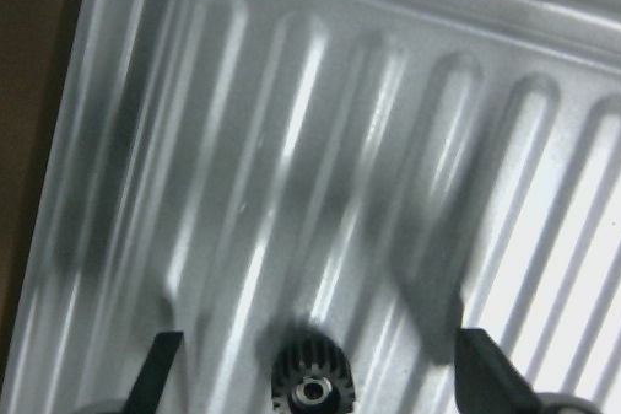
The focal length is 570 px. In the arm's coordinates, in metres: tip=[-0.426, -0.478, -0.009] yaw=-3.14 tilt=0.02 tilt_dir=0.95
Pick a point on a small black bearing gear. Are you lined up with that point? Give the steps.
Small black bearing gear: pixel (313, 393)
Spot straight below the gripper: (318, 355)
Offset right in the image ≈ -0.002 m
Offset up in the image ≈ -0.005 m
Image right, in the arm's axes = (cos(yaw), sin(yaw)) = (cos(-3.14), sin(-3.14)) = (-1.000, -0.002)
Image up, in the arm's axes = (-sin(yaw), cos(yaw)) = (0.002, -1.000)
Move = offset right × image right + offset up × image up = -0.002 × (-1.000, -0.002) + (-0.005) × (0.002, -1.000) = (0.002, 0.005) m
New position = tip + move = (-0.426, -0.478) + (0.002, 0.005) = (-0.424, -0.473) m
Distance to move = √(0.002² + 0.005²) = 0.005 m
Lined up (within 0.02 m)? 0.005 < 0.02, so yes
